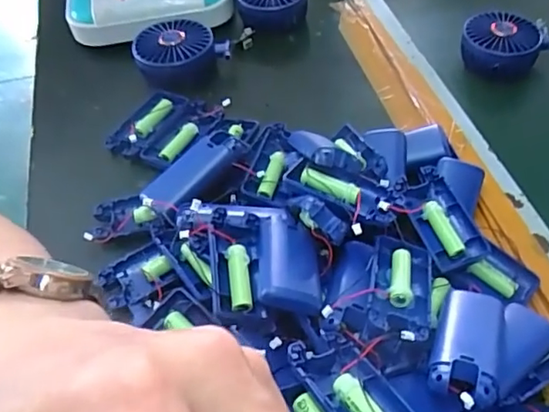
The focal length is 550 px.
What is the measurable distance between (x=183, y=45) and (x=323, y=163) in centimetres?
26.3

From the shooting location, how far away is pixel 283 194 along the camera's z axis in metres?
0.491

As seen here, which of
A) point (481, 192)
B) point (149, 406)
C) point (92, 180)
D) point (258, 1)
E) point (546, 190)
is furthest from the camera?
point (546, 190)

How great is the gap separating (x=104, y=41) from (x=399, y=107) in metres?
0.351

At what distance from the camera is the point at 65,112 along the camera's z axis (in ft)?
2.012

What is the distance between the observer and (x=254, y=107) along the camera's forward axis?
0.601m

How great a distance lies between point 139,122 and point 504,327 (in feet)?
1.280

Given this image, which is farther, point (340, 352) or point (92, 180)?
point (92, 180)

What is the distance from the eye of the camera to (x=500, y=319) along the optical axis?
0.380 metres

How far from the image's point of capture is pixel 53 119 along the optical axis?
602 mm

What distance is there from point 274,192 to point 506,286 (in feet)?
0.688

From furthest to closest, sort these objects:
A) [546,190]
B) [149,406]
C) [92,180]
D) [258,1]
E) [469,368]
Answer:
[546,190] → [258,1] → [92,180] → [469,368] → [149,406]

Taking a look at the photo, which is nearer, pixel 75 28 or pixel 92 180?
pixel 92 180

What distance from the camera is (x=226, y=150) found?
19.18 inches

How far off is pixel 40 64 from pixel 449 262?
0.517 m

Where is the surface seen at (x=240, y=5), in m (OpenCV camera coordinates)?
(-0.038, -0.236, 0.647)

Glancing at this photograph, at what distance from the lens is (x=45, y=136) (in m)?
0.585

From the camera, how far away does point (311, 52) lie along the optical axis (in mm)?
658

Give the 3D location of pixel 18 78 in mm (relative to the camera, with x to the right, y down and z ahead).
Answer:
(-701, -353, 1595)

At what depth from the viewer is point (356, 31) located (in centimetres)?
66.1

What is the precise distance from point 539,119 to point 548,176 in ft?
0.321

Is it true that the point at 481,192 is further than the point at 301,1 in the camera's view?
No

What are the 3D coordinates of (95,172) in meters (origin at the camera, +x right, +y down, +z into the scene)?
(-0.175, -0.033, 0.564)
